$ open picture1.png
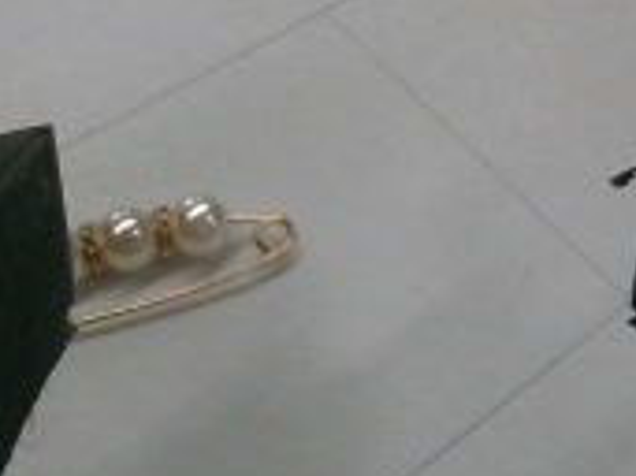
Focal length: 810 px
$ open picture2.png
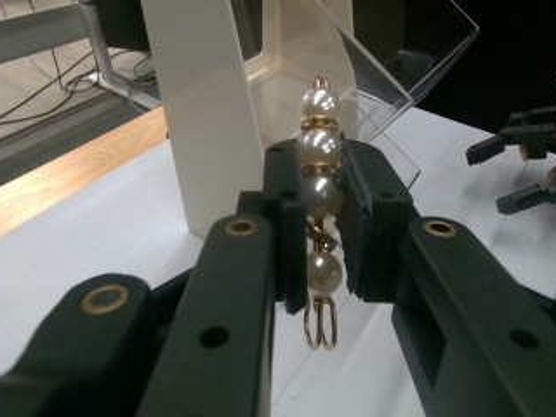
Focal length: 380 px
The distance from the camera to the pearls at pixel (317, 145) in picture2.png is 111mm.
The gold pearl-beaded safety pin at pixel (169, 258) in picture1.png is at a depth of 149mm.
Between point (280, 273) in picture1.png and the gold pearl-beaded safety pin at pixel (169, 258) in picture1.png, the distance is 21mm.
